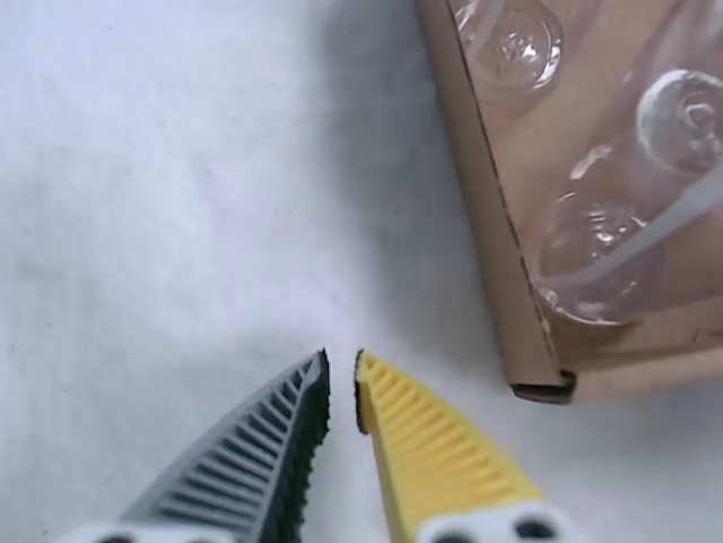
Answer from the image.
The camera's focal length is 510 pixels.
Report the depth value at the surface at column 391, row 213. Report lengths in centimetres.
about 16.9cm

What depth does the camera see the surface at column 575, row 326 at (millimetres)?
about 159mm

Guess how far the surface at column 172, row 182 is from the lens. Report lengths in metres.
about 0.175m

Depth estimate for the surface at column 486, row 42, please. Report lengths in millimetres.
about 172mm

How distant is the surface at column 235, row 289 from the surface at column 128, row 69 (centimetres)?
about 9.2cm

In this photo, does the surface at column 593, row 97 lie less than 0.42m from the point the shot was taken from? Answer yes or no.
yes

